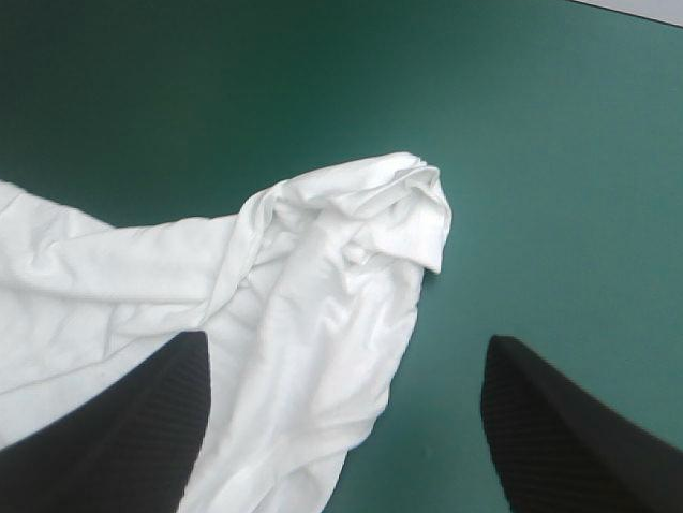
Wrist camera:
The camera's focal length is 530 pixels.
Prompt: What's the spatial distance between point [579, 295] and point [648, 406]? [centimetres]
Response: Close to 7.9 centimetres.

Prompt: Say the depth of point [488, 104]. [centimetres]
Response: I'd say 41.1 centimetres.

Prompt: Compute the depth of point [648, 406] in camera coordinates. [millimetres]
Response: I'd say 347 millimetres.

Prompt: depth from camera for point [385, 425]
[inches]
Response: It's 14.0 inches away.

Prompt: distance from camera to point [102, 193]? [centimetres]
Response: Point [102, 193] sits about 41.9 centimetres away.

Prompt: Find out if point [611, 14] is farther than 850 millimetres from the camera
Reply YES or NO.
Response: NO.

